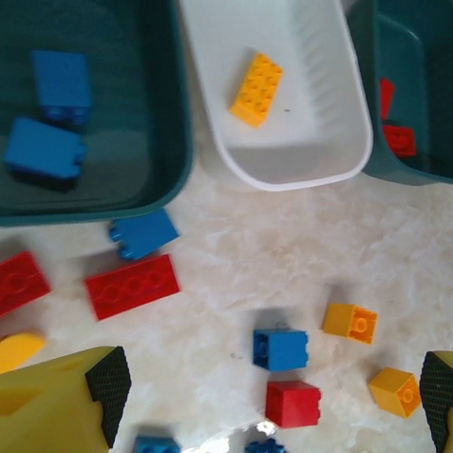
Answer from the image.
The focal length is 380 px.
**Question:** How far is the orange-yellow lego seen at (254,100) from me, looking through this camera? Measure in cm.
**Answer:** approx. 34.8 centimetres

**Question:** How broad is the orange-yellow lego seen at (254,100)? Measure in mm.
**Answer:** approx. 31 millimetres

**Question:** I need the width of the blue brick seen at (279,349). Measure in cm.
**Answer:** approx. 4.7 centimetres

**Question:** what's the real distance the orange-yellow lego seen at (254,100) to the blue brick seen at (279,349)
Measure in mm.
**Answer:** approx. 226 millimetres

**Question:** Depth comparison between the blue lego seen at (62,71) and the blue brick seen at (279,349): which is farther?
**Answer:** the blue brick

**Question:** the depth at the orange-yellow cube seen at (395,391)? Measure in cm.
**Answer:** approx. 36.6 centimetres

